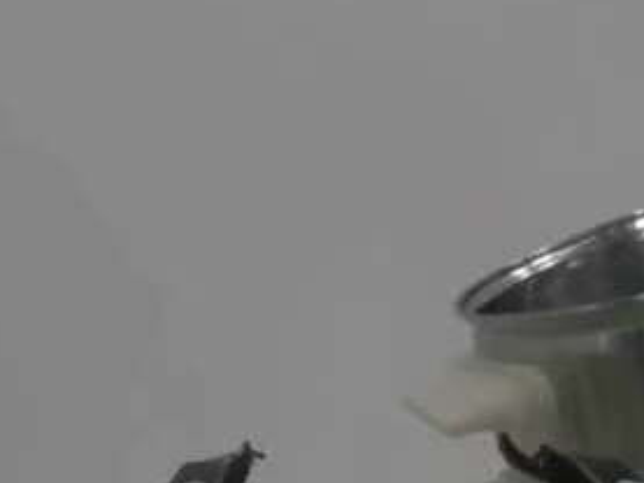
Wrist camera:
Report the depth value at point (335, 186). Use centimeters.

Point (335, 186) sits about 62.4 cm away.

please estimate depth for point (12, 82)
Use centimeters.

Looks like 59.0 cm.

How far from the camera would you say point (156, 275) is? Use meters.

About 0.622 m from the camera.

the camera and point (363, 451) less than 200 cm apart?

yep

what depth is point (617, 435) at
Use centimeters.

27.2 cm or so.

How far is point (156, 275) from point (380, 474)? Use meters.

My estimate is 0.262 m.

